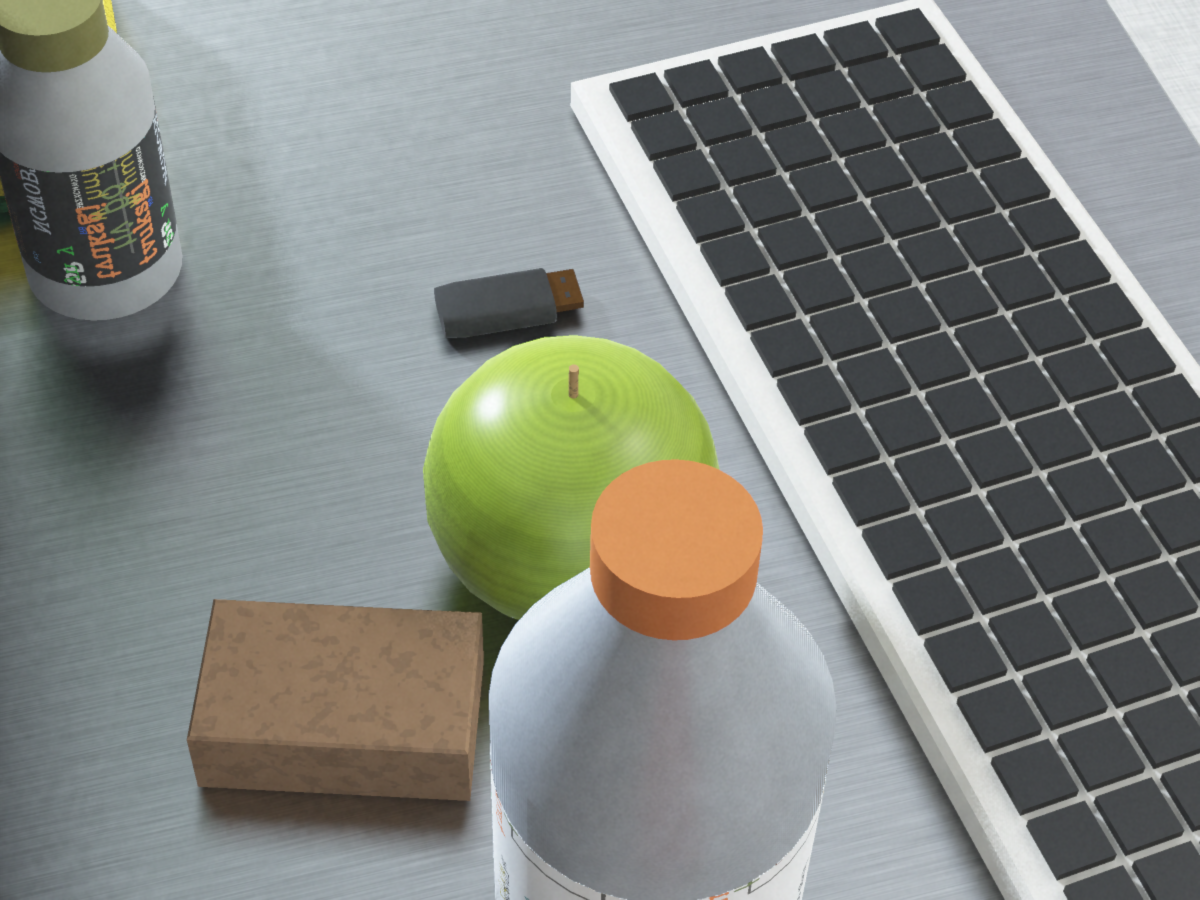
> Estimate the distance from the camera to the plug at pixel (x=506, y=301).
65.3 cm
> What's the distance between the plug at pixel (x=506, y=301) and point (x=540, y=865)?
26.0 cm
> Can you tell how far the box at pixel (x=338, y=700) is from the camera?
54.6 cm
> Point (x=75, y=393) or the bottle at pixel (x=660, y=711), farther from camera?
point (x=75, y=393)
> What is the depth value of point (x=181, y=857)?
54.5 cm
